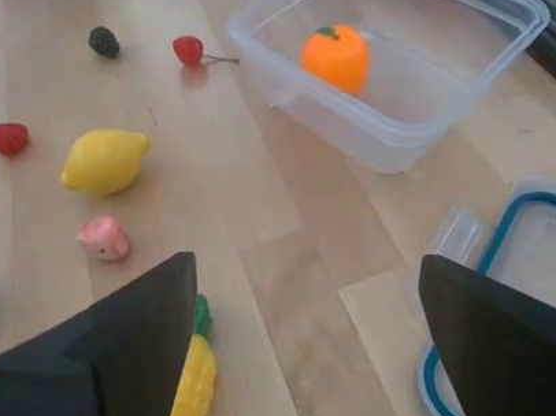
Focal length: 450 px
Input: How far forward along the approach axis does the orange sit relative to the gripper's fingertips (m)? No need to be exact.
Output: 0.24
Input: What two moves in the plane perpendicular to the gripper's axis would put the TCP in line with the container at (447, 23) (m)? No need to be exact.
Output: right by 0.15 / up by 0.07
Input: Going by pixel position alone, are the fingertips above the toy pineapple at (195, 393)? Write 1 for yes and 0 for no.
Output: 1
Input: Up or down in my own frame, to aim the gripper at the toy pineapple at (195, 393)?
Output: down
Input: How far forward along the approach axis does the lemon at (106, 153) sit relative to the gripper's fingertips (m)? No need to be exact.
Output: 0.19
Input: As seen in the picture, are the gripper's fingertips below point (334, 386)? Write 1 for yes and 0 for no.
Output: 0
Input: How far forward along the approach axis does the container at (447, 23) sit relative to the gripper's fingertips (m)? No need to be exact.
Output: 0.34
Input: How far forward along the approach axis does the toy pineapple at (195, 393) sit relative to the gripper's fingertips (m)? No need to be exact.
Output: 0.07
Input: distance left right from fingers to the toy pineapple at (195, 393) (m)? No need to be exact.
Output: left by 0.05
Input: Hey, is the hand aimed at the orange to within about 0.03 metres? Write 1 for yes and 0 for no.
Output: 0
